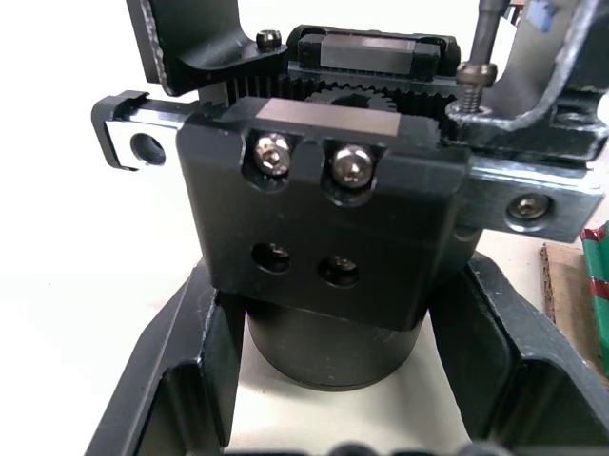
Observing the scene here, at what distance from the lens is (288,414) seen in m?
0.084

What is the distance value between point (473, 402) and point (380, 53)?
0.218ft

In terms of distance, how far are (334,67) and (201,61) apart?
0.088 feet

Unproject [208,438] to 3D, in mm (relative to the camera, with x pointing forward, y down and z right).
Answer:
(62, 37, -16)

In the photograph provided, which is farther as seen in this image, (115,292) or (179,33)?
(115,292)

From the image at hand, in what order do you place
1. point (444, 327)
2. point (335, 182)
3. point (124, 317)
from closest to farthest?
point (335, 182)
point (444, 327)
point (124, 317)

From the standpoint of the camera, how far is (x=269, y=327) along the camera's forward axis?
78 mm

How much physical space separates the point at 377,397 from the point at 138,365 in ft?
0.187

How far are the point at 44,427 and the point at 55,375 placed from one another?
0.012 m

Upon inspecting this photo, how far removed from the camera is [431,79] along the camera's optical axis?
0.072 m

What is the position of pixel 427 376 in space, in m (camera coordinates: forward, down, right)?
(0.091, 0.039, 0.031)

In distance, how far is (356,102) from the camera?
6.3 cm

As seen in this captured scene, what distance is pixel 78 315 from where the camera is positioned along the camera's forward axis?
0.099 m

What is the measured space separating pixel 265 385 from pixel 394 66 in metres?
0.077

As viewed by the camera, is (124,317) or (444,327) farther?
(124,317)

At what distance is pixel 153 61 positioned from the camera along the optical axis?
0.208 feet

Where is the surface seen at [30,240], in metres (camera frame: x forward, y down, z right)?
(0.121, 0.007, -0.088)

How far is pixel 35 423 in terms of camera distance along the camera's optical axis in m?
0.079

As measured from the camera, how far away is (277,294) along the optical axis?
6.0 cm

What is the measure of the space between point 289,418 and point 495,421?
0.043 metres

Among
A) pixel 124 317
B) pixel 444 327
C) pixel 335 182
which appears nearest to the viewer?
pixel 335 182

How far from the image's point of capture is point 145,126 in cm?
6.1

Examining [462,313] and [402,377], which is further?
[402,377]
